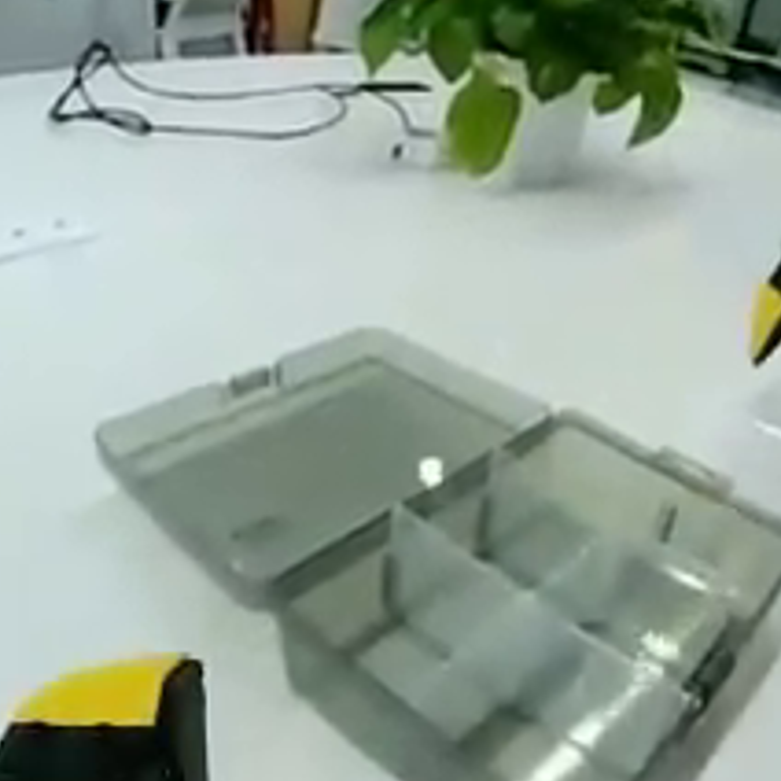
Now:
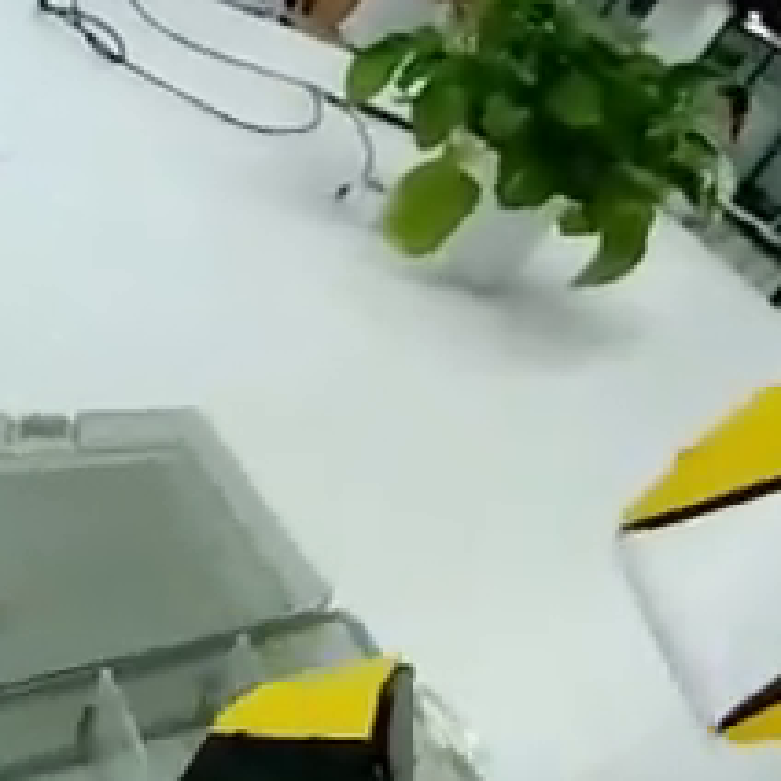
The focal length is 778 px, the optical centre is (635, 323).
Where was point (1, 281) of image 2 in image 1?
[148, 313]
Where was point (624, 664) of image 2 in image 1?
out of view
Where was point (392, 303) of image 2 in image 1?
[483, 214]
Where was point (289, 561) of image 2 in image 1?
[503, 400]
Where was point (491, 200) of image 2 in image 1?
[531, 99]
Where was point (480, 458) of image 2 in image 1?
[617, 304]
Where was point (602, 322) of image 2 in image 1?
[671, 180]
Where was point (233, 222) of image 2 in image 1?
[319, 205]
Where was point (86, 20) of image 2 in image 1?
[103, 112]
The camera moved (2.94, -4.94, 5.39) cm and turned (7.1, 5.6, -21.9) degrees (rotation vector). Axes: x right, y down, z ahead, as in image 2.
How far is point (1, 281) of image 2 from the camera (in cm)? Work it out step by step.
In image 1: (148, 313)
Lens distortion: too large to triangulate
Depth by eye ≈ 30.4 cm
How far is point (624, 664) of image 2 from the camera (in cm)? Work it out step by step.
In image 1: out of view, so can't triangulate
Depth by eye ≈ 41.4 cm
